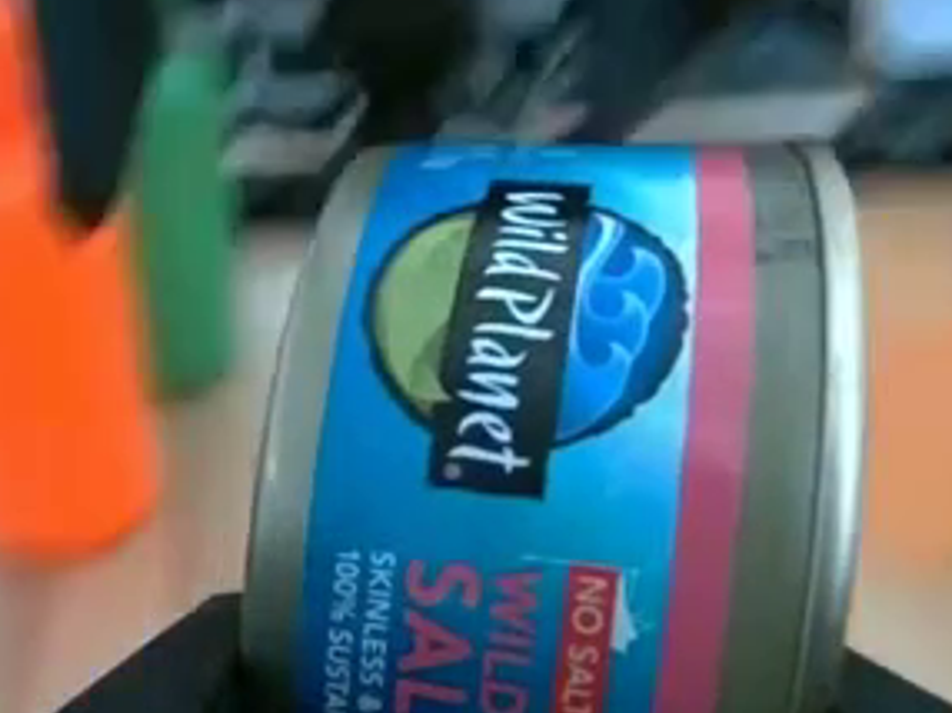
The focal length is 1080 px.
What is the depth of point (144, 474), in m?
0.394
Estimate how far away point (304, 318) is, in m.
0.089
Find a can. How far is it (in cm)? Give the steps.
Pixel: (560, 488)
Endpoints: (259, 493), (848, 578)
Size in the image = √((848 - 259)² + (578 - 493)²) = 595 px
Physical size ≈ 4.4 cm
Depth = focal length · physical size / size in the image = 1080 · 4.4 / 595 = 8.0 cm
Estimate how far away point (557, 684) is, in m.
0.079
